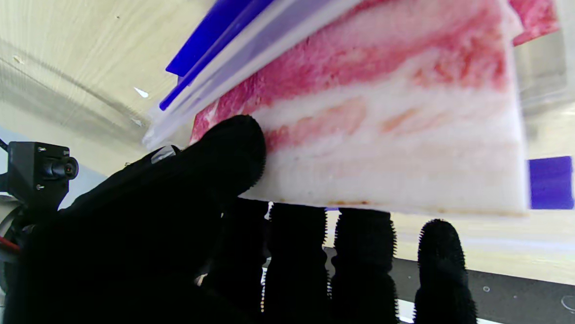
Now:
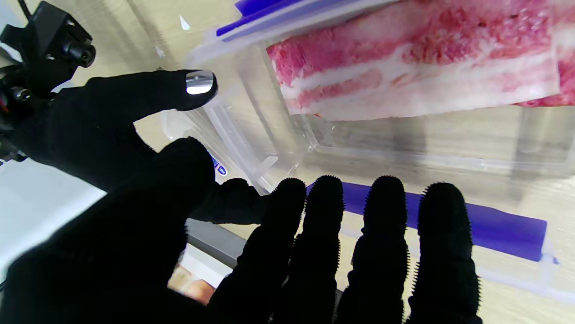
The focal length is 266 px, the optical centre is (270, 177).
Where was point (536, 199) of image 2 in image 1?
[555, 127]
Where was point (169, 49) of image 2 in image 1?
[142, 117]
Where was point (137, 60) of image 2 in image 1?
[124, 134]
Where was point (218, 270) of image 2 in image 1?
hidden
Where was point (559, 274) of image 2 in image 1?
out of view
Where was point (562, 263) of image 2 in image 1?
out of view
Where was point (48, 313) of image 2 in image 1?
on the gripper
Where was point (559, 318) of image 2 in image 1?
out of view
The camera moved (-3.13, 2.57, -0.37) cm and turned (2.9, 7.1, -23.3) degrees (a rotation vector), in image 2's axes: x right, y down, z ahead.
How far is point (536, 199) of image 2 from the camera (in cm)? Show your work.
In image 1: (555, 127)
Lens distortion: too large to triangulate
Depth by eye ~ 15.5 cm
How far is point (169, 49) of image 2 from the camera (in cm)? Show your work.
In image 1: (142, 117)
Lens distortion: small
Without the rotation = (142, 117) rotated by (-2.9, -7.1, 23.3) degrees = (136, 73)
Disparity in x = 136 - 169 = -33 px
Pixels from centre = 136 - 270 = -134 px
Depth = (focal length * move right - pixels from centre * move ahead) / disparity = (266 * (-3.13) - (-134) * (-0.37)) / (-33) = (-832.58 - 49.58) / (-33) = -882.16 / (-33) = 26.7 cm
